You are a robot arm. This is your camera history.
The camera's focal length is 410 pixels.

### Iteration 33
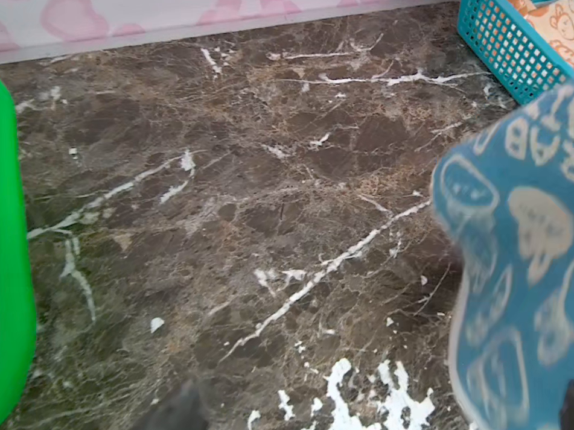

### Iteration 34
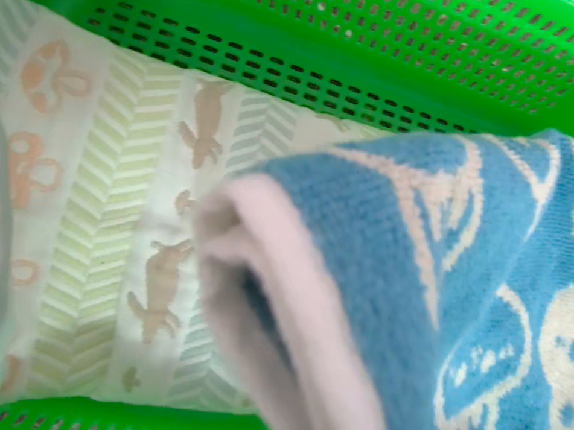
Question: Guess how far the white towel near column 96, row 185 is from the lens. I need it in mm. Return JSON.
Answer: {"result_mm": 201}

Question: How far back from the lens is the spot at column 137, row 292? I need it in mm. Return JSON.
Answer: {"result_mm": 208}

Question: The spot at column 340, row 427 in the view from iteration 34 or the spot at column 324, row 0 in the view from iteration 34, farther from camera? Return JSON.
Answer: {"result": "spot at column 324, row 0 in the view from iteration 34"}

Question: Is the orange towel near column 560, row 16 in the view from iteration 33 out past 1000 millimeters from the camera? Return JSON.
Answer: {"result": false}

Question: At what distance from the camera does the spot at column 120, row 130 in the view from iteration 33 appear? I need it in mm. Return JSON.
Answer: {"result_mm": 432}

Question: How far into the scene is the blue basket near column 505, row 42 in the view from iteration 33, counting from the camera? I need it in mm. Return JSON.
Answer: {"result_mm": 450}

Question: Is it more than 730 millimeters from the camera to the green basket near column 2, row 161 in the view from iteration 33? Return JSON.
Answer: {"result": false}

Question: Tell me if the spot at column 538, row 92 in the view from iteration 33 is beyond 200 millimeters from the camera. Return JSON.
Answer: {"result": true}

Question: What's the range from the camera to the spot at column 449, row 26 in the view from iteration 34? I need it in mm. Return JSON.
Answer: {"result_mm": 183}

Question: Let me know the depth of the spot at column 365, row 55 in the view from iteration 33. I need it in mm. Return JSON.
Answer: {"result_mm": 503}

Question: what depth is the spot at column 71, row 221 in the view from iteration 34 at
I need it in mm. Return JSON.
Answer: {"result_mm": 201}

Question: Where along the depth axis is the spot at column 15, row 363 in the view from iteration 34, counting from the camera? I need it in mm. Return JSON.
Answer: {"result_mm": 197}

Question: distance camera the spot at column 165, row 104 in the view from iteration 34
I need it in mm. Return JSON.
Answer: {"result_mm": 205}

